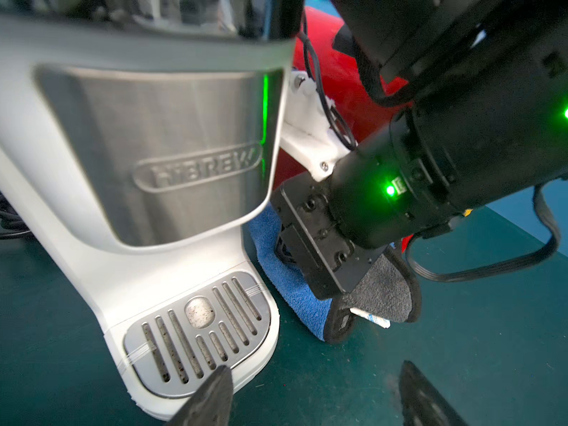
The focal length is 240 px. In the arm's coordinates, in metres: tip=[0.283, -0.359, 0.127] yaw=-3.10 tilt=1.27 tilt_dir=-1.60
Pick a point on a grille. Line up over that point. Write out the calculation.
Grille: pixel (200, 332)
Spot straight below the gripper: (284, 408)
Gap right in the image: about -0.067 m
Gap up in the image: about 0.036 m
Image right, in the arm's axes = (cos(yaw), sin(yaw)) = (cos(-3.10), sin(-3.10)) = (-0.999, -0.042)
Image up, in the arm's axes = (-sin(yaw), cos(yaw)) = (0.042, -0.999)
Move = gap right * image right + gap up * image up = -0.067 * (-0.999, -0.042) + 0.036 * (0.042, -0.999) = (0.068, -0.033) m
New position = tip + move = (0.283, -0.359) + (0.068, -0.033) = (0.351, -0.392) m
Length of the move = sqrt(0.068^2 + (-0.033)^2) = 0.076 m
Lined up before the move (within 0.02 m)? 0.076 >= 0.02, so no
